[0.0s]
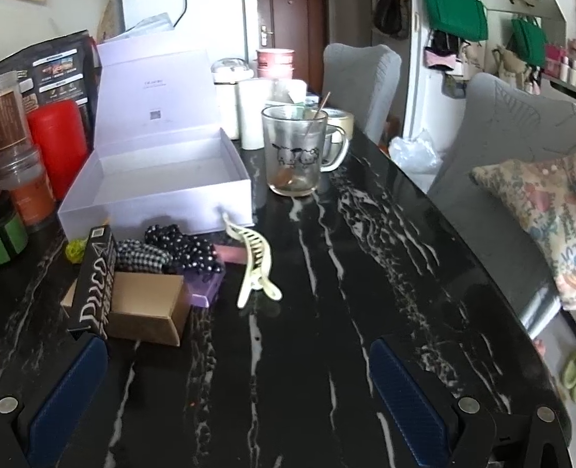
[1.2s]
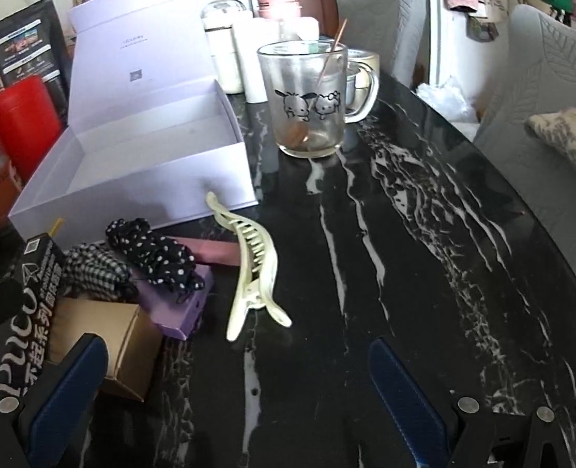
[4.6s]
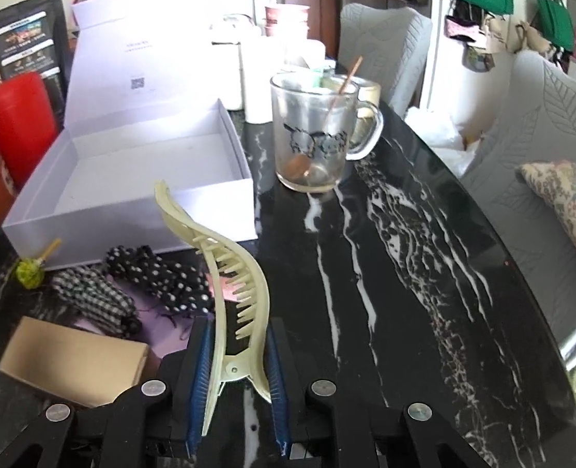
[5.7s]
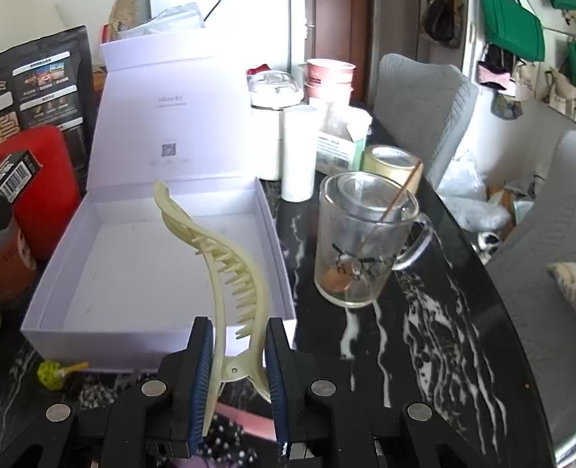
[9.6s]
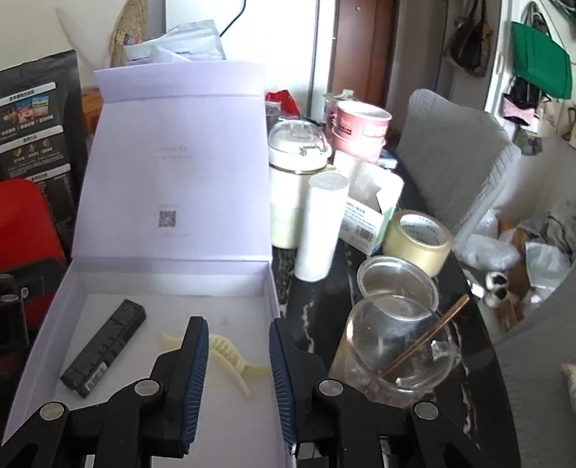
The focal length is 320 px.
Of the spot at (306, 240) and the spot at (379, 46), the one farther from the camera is the spot at (379, 46).
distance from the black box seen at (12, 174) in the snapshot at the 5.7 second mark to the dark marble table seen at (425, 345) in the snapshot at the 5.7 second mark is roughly 35.3cm
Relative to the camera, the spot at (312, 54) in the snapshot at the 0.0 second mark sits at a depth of 361.6cm.
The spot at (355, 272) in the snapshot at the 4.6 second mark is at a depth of 25.2cm.
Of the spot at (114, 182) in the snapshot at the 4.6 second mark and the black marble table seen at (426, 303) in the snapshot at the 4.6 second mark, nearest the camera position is the black marble table seen at (426, 303) in the snapshot at the 4.6 second mark.
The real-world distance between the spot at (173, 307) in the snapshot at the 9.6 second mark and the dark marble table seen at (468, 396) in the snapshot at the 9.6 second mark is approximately 35.1cm.
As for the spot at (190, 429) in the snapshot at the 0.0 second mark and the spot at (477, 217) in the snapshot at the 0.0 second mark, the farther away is the spot at (477, 217) in the snapshot at the 0.0 second mark.
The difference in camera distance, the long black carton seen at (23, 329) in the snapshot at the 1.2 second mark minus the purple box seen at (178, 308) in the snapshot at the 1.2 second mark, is -6.3cm.
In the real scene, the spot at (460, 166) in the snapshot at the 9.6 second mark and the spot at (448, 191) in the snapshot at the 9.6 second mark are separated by 5.8cm, point to point.
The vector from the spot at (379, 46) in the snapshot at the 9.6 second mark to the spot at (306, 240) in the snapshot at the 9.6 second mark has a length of 374.6cm.
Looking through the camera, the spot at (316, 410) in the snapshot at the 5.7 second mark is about 7.2cm away.
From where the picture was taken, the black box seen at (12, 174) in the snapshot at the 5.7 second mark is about 12.7cm away.
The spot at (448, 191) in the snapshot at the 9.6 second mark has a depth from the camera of 59.8cm.
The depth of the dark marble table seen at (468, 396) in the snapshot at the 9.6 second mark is 28.2cm.
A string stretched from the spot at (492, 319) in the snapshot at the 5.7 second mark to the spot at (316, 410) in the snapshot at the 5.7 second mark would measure 32.5cm.
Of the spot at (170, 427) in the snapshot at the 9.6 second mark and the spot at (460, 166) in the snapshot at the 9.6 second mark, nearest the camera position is the spot at (170, 427) in the snapshot at the 9.6 second mark.
